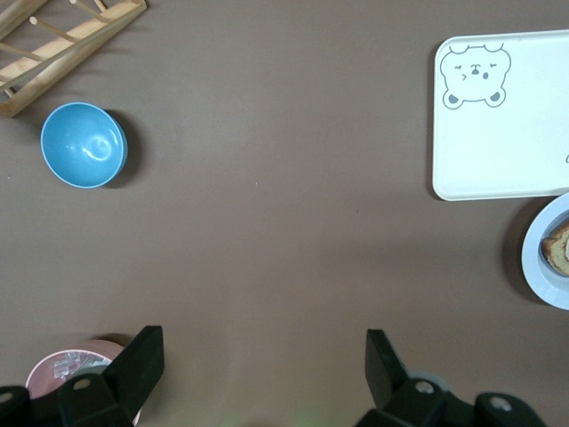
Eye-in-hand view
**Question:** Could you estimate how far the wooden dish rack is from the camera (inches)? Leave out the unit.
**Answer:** 22.5

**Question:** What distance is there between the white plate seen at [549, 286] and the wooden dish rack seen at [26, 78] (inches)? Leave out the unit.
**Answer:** 38.1

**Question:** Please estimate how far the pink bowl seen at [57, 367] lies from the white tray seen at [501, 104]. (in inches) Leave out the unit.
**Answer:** 35.6

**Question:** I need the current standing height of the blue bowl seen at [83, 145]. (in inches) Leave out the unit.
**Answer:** 1.9

